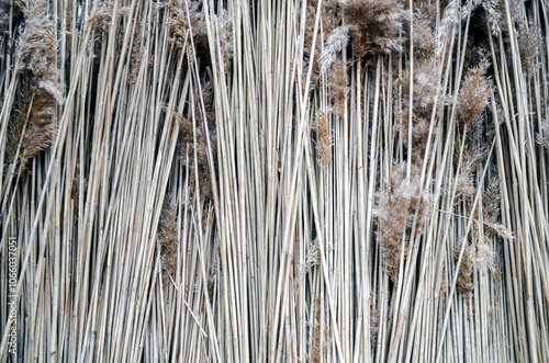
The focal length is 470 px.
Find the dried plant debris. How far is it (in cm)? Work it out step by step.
Position in the image: (400, 215)
Edge pixels: (388, 273), (405, 165)
Span in the image = √((405 - 388)² + (273 - 165)²) = 109 px
Actual span ≈ 18.0 cm
Distance = focal length × actual span / span in the image = 470 × 18.0 / 109 = 77.6 cm
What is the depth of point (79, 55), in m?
0.816
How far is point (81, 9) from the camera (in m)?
0.881
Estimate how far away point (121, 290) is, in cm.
79.3
